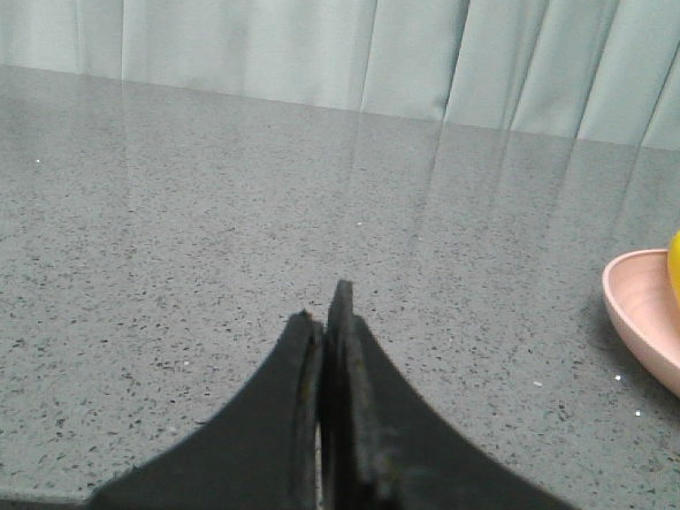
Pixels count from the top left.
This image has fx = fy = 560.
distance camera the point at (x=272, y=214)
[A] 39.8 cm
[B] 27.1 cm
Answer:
[A] 39.8 cm
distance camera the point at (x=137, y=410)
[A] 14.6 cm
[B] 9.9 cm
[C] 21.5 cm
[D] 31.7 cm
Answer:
[C] 21.5 cm
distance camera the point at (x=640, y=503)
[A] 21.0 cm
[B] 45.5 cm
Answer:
[A] 21.0 cm
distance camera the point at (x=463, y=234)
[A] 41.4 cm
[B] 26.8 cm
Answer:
[A] 41.4 cm
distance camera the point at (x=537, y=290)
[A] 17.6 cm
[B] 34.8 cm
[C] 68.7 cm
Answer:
[B] 34.8 cm
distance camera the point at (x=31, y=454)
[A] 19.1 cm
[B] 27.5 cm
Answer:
[A] 19.1 cm
